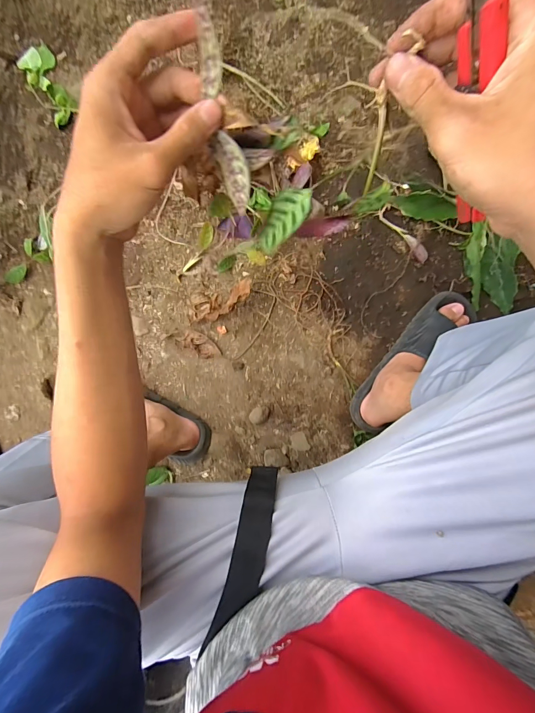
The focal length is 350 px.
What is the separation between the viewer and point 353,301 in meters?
0.639

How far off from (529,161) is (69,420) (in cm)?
32.6

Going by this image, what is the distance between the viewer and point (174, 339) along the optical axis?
66.4cm

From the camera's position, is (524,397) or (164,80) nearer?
(164,80)

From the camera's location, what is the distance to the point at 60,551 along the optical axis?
24.7 cm

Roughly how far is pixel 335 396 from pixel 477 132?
1.703ft

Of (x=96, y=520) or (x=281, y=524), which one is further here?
(x=281, y=524)

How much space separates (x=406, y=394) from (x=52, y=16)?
97.4cm

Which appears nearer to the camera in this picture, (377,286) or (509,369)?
(509,369)

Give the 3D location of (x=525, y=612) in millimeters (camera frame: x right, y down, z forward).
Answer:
(450, 445, 604)

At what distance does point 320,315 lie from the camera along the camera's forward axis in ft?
2.123

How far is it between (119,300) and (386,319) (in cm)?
50.0

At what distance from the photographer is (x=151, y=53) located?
0.221 m

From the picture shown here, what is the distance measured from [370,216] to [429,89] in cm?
46.0

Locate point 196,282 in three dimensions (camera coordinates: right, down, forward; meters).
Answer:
(-0.136, -0.141, 0.662)

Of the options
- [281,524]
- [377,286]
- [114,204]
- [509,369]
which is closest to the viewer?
[114,204]

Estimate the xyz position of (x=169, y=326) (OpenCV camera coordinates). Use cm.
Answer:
(-18.9, -5.8, 66.7)

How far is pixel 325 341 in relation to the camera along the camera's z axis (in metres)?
0.647

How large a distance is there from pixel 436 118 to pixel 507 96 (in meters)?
0.031

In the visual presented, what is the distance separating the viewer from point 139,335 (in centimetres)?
68.0

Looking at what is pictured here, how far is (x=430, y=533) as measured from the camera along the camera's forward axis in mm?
307

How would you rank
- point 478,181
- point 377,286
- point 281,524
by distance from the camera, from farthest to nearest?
point 377,286, point 281,524, point 478,181

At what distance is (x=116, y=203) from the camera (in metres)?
0.222
